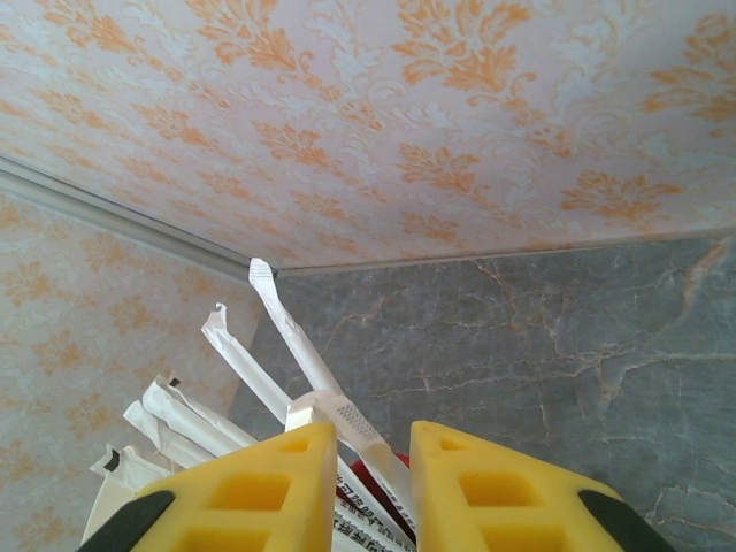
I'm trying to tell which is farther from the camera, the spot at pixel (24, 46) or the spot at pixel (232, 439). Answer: The spot at pixel (24, 46) lies farther out.
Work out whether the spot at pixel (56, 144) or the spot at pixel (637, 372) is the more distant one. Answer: That would be the spot at pixel (56, 144).
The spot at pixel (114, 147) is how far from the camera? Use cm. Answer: Approximately 39.1 centimetres.
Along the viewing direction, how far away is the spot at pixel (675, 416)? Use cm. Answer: It's 20.9 centimetres away.
